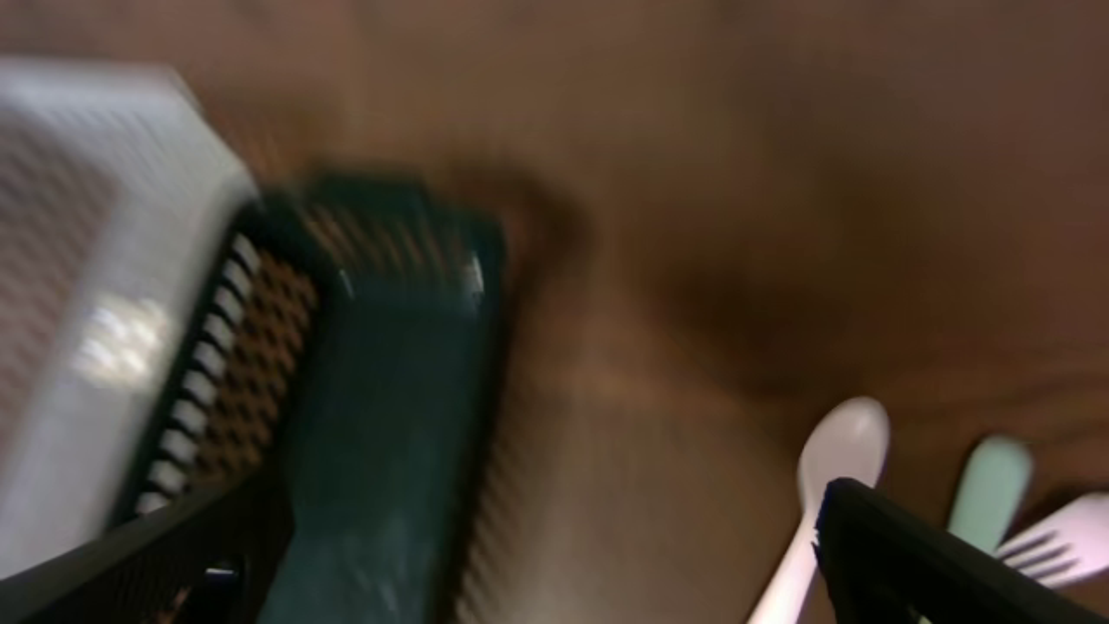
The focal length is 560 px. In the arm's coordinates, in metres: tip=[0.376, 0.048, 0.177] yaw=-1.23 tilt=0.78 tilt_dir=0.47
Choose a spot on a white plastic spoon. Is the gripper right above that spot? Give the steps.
White plastic spoon: at (849, 439)
Going straight down, the gripper lands at: (597, 513)
Offset right in the image: about 0.115 m
Offset up in the image: about 0.031 m
Image right, in the arm's axes = (cos(yaw), sin(yaw)) = (cos(-1.23), sin(-1.23)) = (0.334, -0.942)
Image up, in the arm's axes = (-sin(yaw), cos(yaw)) = (0.942, 0.334)
Move = offset right * image right + offset up * image up = 0.115 * (0.334, -0.942) + 0.031 * (0.942, 0.334) = (0.068, -0.098) m
Goal = tip + move = (0.376, 0.048) + (0.068, -0.098) = (0.444, -0.050) m
Length of the move = sqrt(0.068^2 + (-0.098)^2) = 0.119 m
Lined up (within 0.02 m)? 0.119 >= 0.02, so no
